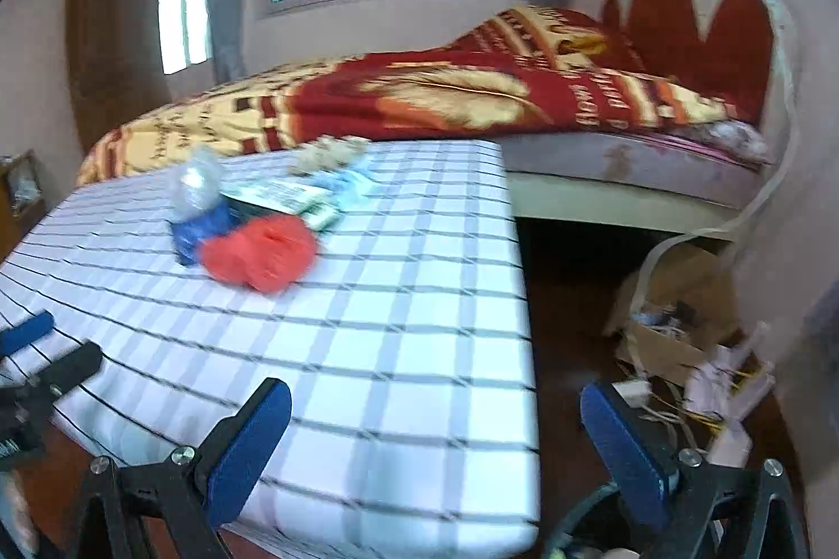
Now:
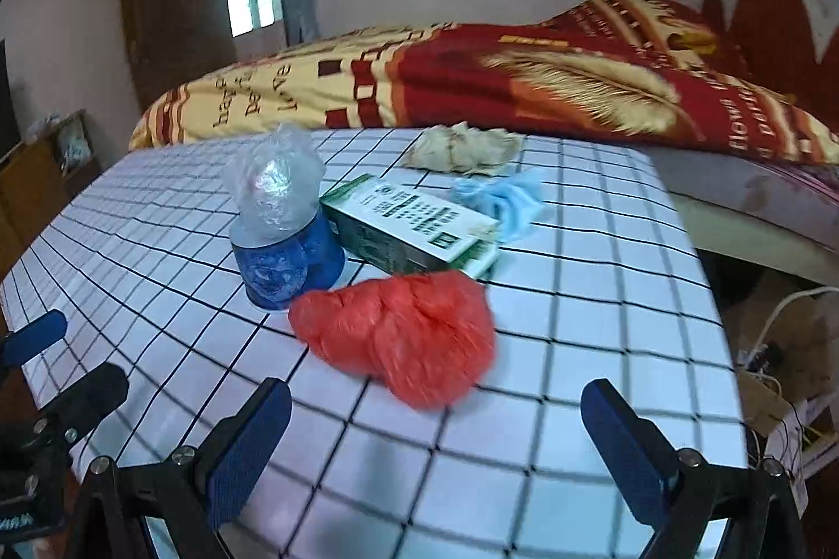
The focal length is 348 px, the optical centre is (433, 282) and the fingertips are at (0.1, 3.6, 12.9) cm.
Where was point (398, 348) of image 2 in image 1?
[253, 254]
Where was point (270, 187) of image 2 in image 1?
[191, 182]
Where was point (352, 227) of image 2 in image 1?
[245, 209]
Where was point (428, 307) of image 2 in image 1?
[271, 231]
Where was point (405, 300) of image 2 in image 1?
[259, 229]
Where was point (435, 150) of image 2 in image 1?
[308, 158]
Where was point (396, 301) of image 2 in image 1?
[254, 231]
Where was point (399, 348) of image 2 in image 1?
[254, 254]
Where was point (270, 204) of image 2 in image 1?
[191, 193]
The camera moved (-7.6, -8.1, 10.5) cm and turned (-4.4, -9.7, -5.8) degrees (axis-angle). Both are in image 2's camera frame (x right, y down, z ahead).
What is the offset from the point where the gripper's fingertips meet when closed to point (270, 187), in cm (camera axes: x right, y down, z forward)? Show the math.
Same point in image 1: (191, 182)
Lens distortion: too large to triangulate
Depth by eye ≈ 18.6 cm
Right of the camera ≈ -9.8 cm
Down from the camera ≈ -5.6 cm
Offset = (right, down, depth) − fingertips = (-9.8, -5.6, 18.6) − (0.1, 3.6, 12.9) = (-9.9, -9.2, 5.7) cm
If I closed now, would that point be between the fingertips? no
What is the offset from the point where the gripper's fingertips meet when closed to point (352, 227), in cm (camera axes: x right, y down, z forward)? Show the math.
Same point in image 1: (245, 209)
Lens distortion: too large to triangulate
Depth by eye ≈ 23.5 cm
Right of the camera ≈ -5.7 cm
Down from the camera ≈ -3.8 cm
Offset = (right, down, depth) − fingertips = (-5.7, -3.8, 23.5) − (0.1, 3.6, 12.9) = (-5.8, -7.4, 10.6) cm
If I closed now, would that point be between the fingertips? no
